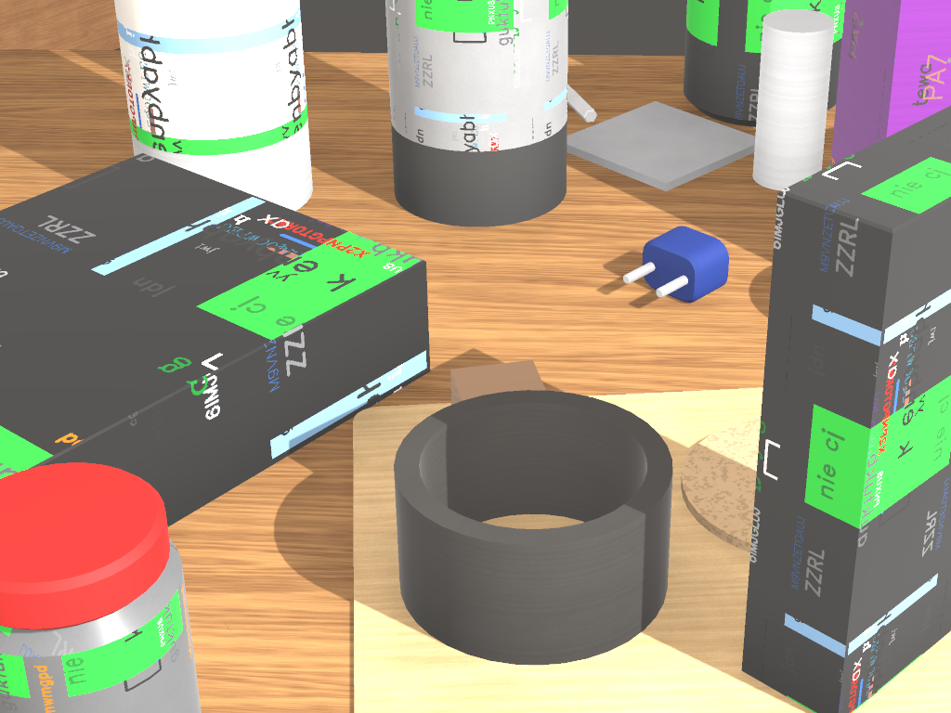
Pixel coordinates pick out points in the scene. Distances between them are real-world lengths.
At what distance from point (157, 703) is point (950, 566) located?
0.25 metres

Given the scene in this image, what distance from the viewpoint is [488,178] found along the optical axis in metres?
0.83

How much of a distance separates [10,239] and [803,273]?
1.242ft

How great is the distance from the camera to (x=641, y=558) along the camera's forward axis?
55.7 centimetres

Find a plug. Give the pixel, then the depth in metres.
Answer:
(683, 265), 0.765 metres

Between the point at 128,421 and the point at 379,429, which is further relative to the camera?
the point at 379,429

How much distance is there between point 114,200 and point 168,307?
0.351 feet

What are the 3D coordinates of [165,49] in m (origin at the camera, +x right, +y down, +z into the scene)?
(-0.144, -0.143, 0.804)

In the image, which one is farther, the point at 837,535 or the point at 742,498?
the point at 742,498

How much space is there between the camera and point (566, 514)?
63.0 centimetres

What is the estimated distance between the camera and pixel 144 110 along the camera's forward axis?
83.0 centimetres

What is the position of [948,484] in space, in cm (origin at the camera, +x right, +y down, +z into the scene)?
(14.4, 3.9, 52.7)

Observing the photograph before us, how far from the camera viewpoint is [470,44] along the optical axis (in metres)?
0.80

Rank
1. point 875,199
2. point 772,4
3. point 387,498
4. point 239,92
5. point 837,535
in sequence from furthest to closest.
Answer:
point 772,4 > point 239,92 > point 387,498 > point 837,535 > point 875,199

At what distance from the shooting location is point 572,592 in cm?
54.7

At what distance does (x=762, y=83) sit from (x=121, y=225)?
0.33 metres

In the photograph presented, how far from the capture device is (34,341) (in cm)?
64.7

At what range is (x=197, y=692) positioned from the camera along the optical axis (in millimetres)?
488
